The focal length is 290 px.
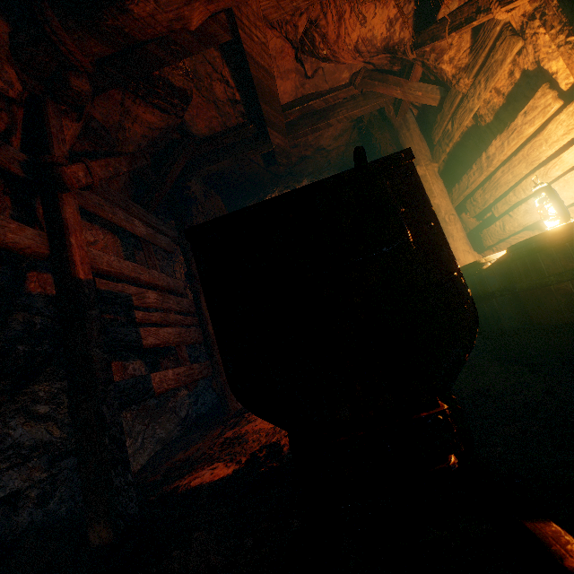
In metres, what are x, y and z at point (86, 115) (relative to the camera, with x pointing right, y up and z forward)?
(-2.19, 1.88, 3.13)

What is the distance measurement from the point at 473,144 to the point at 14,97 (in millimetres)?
5245

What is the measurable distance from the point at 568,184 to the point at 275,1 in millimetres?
3332

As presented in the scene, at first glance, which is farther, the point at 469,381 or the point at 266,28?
the point at 266,28

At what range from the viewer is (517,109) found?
10.1 ft

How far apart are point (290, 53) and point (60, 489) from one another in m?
5.42

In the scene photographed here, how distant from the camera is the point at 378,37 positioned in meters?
3.57

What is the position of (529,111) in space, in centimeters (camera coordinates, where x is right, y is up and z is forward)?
(233, 168, 275)

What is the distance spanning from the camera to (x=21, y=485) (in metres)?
2.36

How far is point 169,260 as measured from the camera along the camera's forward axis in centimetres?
530

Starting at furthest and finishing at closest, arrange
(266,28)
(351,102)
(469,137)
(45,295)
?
(351,102) → (469,137) → (266,28) → (45,295)

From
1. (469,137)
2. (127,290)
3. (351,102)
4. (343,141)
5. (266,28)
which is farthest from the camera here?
(343,141)

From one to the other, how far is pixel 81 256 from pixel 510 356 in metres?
3.84

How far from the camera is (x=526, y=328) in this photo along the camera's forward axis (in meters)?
2.45

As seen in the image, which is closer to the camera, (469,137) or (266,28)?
(266,28)

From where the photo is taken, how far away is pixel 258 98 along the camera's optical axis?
379 cm

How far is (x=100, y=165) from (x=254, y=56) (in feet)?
6.82

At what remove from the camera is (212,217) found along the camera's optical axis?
5.51m

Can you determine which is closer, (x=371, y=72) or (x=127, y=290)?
(x=127, y=290)

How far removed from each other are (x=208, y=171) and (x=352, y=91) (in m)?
2.64

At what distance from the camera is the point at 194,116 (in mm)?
4145

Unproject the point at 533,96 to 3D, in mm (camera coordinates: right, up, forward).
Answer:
(2294, 1776, 2674)

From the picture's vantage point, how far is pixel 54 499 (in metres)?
2.49
